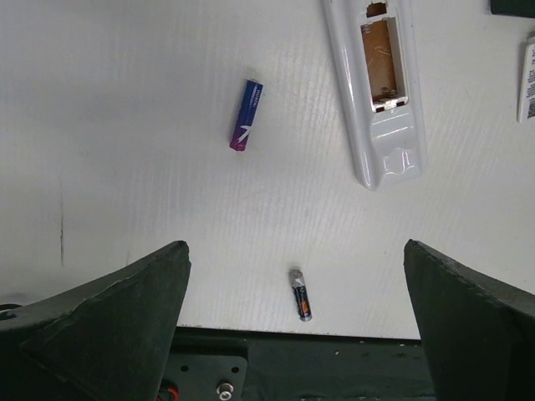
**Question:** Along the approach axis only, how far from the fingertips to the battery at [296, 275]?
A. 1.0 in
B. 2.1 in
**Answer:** B

